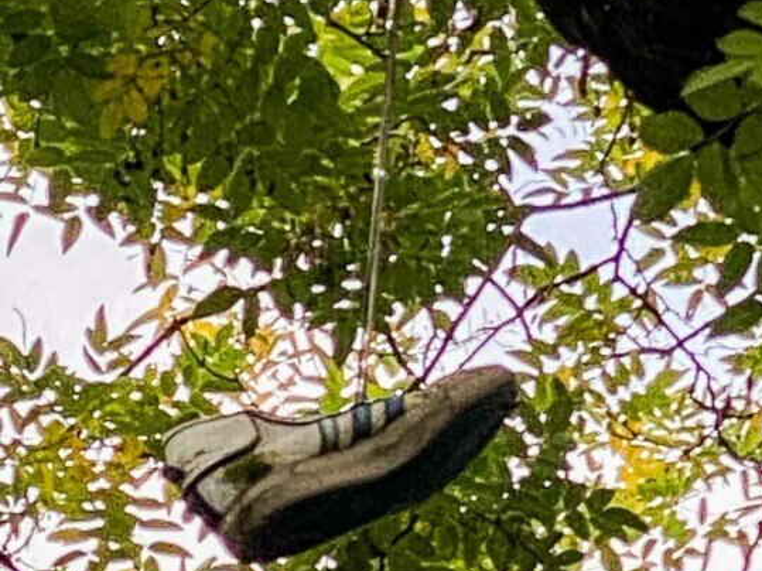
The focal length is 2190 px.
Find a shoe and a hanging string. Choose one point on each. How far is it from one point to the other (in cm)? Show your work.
Shoe: pixel (331, 462), depth ~ 166.9 cm
Hanging string: pixel (383, 146), depth ~ 183.1 cm
Offset in the image plane ~ 25.9 cm
Depth offset = 183.1 - 166.9 = 16.2 cm
Distance = sqrt(offset in the image plane**2 + depth offset**2) = sqrt(25.9**2 + 16.2**2) = 30.5 cm
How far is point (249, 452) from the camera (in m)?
1.691
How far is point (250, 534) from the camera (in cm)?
167.6
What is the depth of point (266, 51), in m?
2.003
